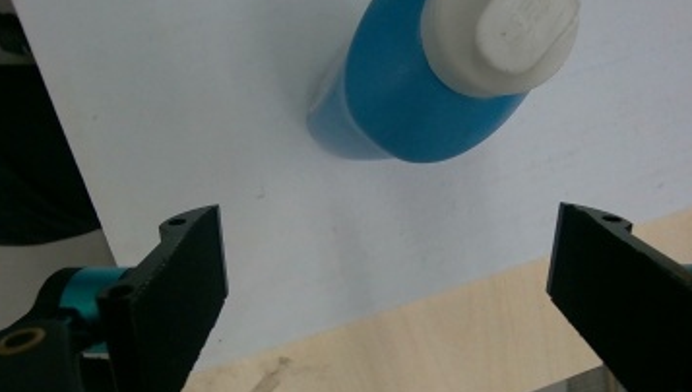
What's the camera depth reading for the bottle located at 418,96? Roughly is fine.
11cm from the camera.
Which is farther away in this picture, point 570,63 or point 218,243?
Point 570,63 is the more distant one.
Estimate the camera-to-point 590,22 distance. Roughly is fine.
It's roughly 29cm from the lens.
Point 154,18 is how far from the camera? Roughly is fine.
The camera is 25cm from point 154,18.
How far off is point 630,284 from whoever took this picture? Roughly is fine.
Depth: 8cm.
